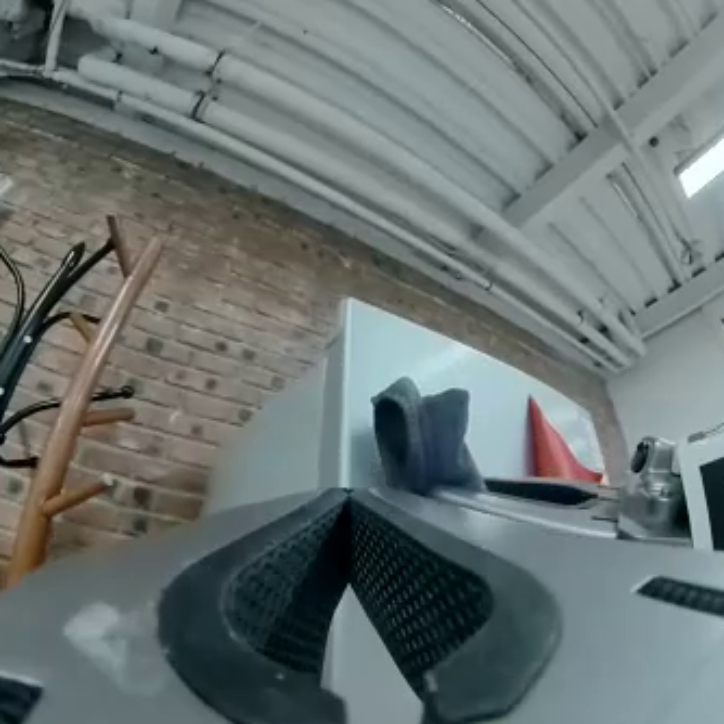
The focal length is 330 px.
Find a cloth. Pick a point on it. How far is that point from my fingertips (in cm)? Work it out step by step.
Where the fingertips would meet: pixel (364, 481), depth: about 11.0 cm
Cloth: pixel (423, 449), depth: about 17.4 cm
Ahead = object depth - fingertip depth = 17.4 - 11.0 = 6.4 cm
Right of the fingertips: about 3.8 cm
Down from the fingertips: about 1.3 cm
Total distance = sqrt(ahead^2 + right^2 + down^2) = sqrt(6.4^2 + 3.8^2 + 1.3^2) = 7.6 cm
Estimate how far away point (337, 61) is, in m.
1.132
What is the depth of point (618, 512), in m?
0.116
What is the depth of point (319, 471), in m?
0.222
